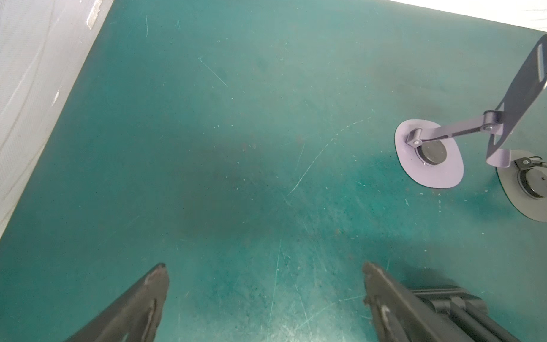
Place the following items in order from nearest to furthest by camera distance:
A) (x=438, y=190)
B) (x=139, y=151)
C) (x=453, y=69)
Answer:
(x=139, y=151), (x=438, y=190), (x=453, y=69)

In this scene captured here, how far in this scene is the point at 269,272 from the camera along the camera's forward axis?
18.3 centimetres

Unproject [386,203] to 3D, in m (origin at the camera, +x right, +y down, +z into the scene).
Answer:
(0.120, 0.032, 0.220)

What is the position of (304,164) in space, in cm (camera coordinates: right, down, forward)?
(3.3, -0.7, 21.9)

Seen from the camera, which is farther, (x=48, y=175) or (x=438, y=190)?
(x=438, y=190)

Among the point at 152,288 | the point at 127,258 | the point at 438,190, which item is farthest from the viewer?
the point at 438,190

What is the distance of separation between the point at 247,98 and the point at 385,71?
19.4cm

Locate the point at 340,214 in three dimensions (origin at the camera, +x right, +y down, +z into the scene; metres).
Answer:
(0.068, 0.041, 0.209)

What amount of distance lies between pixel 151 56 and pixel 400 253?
340 mm

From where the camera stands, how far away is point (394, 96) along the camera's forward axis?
26.6 centimetres

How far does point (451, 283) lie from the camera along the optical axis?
0.675ft

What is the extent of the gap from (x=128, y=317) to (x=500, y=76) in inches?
19.26

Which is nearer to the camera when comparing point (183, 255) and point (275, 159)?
point (183, 255)

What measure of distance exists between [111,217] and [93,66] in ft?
0.55

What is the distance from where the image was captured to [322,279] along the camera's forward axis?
0.618 ft

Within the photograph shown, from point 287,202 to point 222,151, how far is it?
3.27 inches

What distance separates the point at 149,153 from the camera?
0.646 feet

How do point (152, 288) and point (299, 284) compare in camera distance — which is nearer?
point (152, 288)

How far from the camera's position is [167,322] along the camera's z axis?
0.530ft

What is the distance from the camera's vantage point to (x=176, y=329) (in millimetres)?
161

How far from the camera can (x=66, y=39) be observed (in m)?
0.23

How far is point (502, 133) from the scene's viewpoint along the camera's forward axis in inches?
6.93

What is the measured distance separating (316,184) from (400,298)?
0.14 meters
